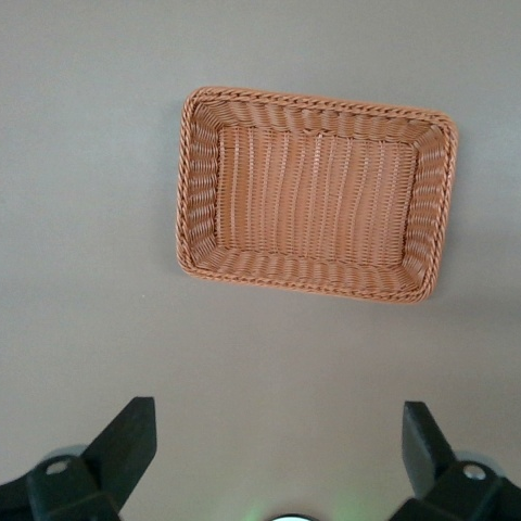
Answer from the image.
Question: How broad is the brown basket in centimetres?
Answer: About 24.2 cm.

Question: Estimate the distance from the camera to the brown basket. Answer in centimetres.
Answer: About 58.9 cm.

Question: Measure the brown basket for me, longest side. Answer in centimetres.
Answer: About 34.2 cm.

